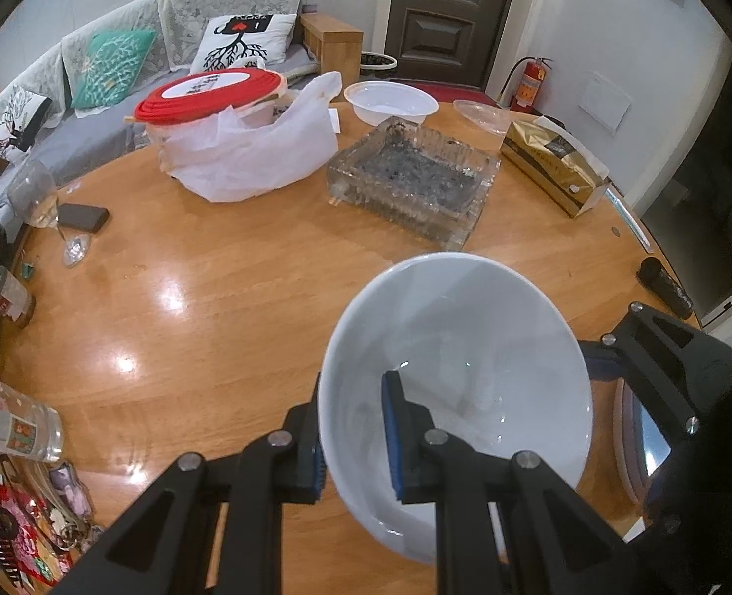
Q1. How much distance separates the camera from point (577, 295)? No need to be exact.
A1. I'd estimate 27 cm.

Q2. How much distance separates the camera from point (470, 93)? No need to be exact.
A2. I'd estimate 170 cm.

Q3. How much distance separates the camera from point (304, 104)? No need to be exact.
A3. I'd estimate 23 cm.

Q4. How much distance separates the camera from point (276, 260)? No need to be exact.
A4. I'd estimate 26 cm.

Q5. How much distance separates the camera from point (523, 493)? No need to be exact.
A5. I'd estimate 6 cm.

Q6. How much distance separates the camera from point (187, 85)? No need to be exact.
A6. I'd estimate 23 cm.

